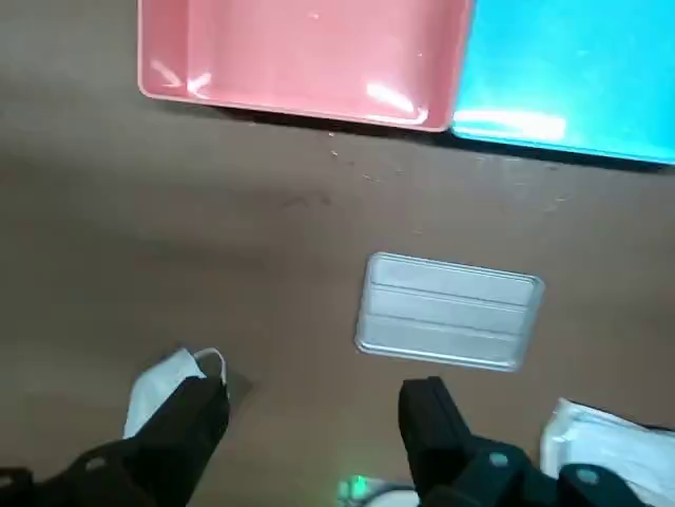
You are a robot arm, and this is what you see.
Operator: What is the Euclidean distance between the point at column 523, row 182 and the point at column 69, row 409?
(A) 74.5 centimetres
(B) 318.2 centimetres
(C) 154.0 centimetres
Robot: (A) 74.5 centimetres
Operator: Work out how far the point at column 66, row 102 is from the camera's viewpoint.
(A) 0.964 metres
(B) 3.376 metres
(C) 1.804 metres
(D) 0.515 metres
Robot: (D) 0.515 metres
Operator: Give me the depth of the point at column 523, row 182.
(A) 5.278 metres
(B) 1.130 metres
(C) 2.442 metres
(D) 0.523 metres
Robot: (D) 0.523 metres
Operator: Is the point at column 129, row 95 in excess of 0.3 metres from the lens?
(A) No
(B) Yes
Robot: (B) Yes
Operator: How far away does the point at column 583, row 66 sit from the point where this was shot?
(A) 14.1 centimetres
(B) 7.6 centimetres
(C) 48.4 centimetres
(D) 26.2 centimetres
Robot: (C) 48.4 centimetres
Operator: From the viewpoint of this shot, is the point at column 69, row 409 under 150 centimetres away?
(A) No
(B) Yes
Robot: (B) Yes
